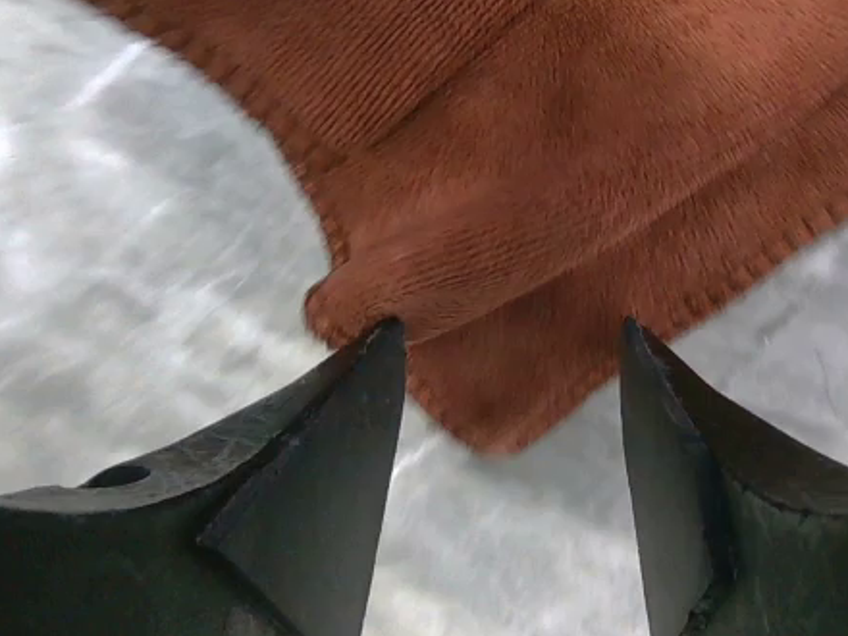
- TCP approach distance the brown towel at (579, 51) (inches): 1.2
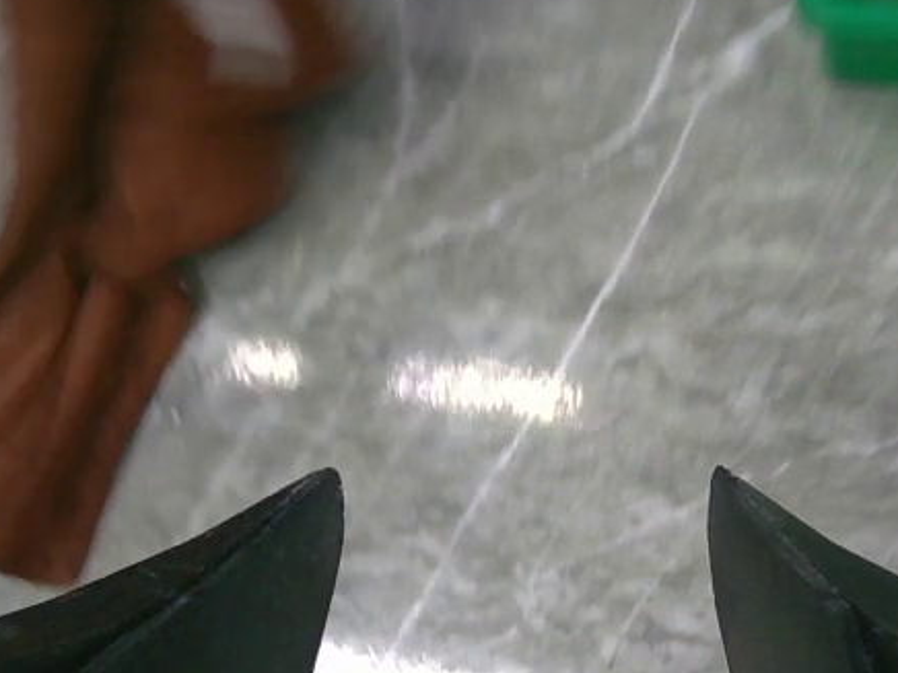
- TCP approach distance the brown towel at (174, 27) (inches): 9.5
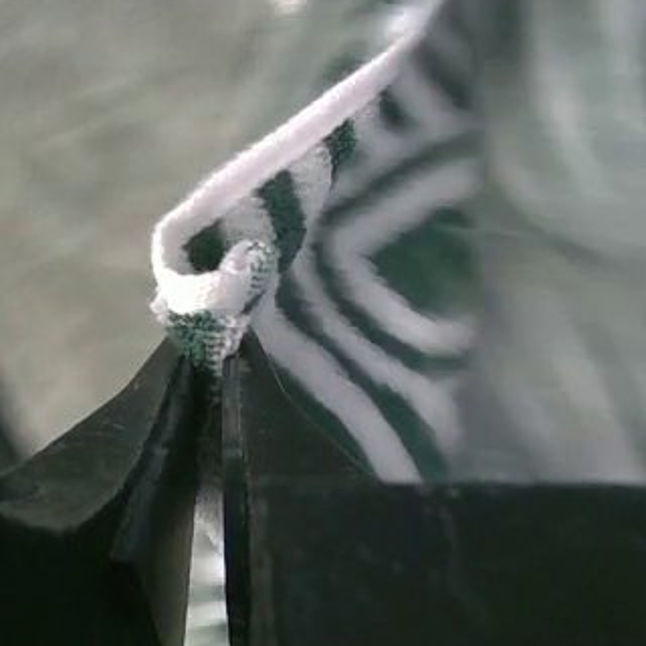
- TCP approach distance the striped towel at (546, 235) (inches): 2.2
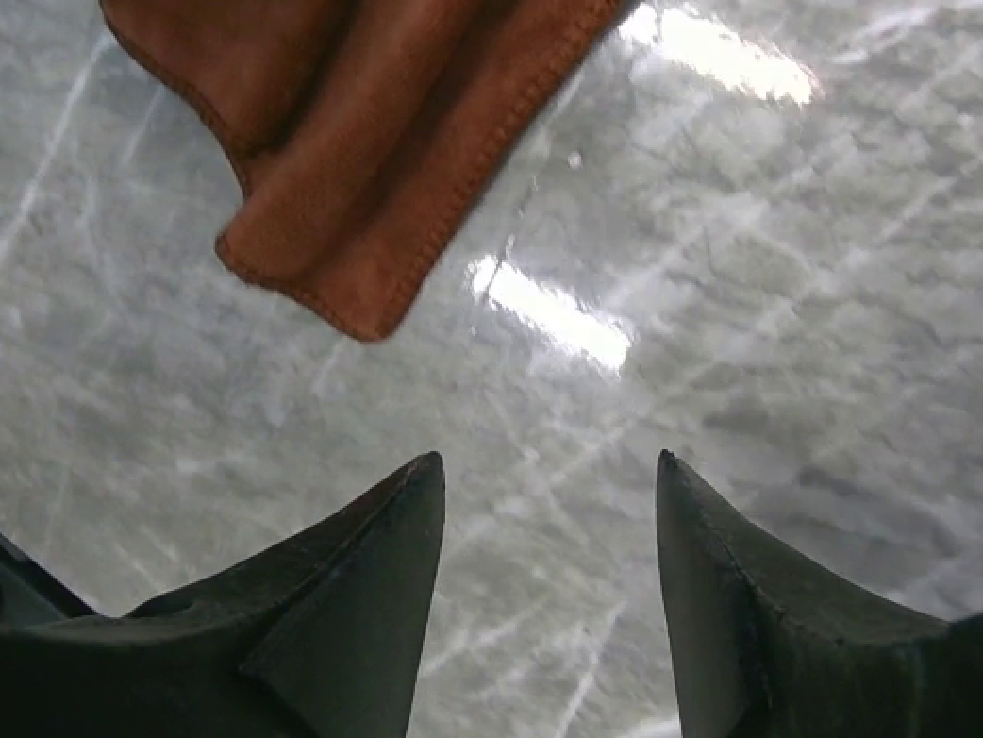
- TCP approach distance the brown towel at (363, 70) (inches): 4.0
